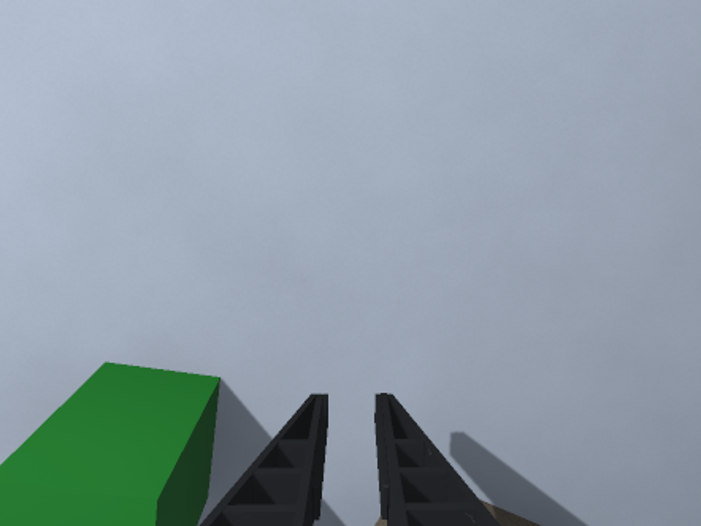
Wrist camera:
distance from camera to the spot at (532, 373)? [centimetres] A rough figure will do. 17 centimetres
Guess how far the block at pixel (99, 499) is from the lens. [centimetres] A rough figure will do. 11 centimetres
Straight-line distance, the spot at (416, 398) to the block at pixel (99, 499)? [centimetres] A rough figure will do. 10 centimetres
